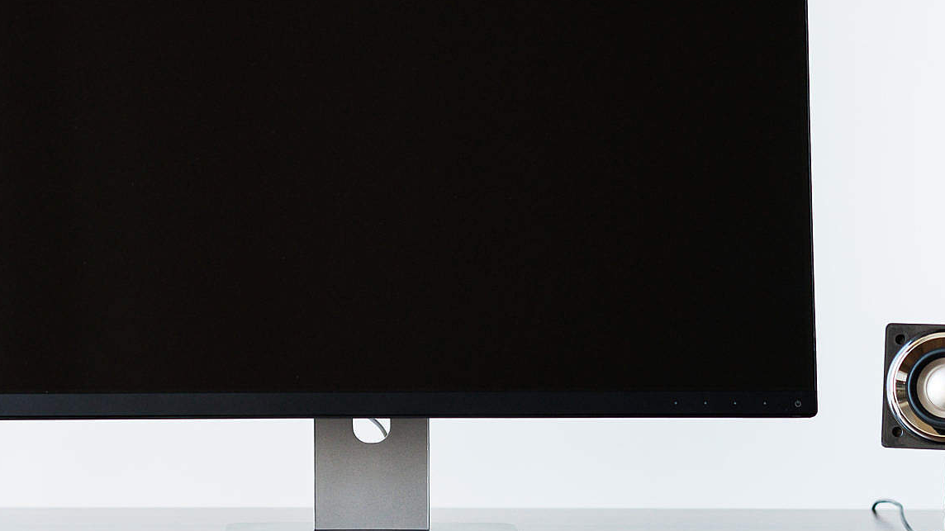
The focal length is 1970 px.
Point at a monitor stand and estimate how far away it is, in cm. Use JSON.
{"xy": [377, 511], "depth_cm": 125.8}
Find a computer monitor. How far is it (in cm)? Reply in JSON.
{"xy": [370, 174], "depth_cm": 122.4}
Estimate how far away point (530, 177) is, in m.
1.224
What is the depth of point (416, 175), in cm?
122.4
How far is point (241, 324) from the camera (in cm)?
120.9
